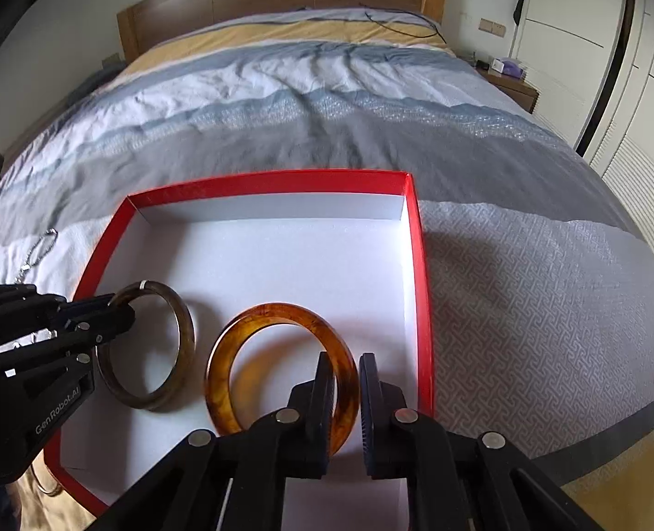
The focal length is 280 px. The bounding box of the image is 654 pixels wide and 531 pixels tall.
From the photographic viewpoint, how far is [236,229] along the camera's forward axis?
0.607 feet

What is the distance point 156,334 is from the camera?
5.82 inches

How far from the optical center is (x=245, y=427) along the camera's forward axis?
11.7 cm

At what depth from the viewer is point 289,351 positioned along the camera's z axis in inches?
5.45

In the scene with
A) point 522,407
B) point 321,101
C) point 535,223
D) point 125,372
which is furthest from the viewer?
point 321,101

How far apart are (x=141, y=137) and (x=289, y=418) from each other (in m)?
0.448

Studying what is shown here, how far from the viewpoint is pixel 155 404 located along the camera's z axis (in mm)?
117

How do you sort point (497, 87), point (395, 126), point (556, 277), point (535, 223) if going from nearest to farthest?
point (556, 277) → point (535, 223) → point (395, 126) → point (497, 87)

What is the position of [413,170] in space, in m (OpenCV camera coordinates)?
(0.072, -0.081, 0.223)

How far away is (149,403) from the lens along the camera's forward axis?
0.381 feet

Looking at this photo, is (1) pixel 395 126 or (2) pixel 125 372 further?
(1) pixel 395 126

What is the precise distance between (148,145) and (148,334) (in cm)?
29.4

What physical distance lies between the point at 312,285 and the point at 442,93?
442 millimetres

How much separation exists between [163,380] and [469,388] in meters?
0.167

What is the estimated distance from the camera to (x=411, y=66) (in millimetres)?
547

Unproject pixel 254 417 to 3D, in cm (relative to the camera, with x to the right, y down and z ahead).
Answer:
(-3.6, 7.2, 12.0)

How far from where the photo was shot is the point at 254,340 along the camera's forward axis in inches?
5.54

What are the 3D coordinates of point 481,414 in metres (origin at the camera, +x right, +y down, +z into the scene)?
(0.076, 0.074, 0.112)

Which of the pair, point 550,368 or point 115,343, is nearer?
point 550,368

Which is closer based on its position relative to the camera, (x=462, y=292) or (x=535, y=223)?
(x=462, y=292)

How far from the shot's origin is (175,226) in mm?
194

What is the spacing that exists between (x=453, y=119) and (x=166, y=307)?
0.379 m

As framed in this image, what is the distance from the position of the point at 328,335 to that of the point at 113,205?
26.6 cm
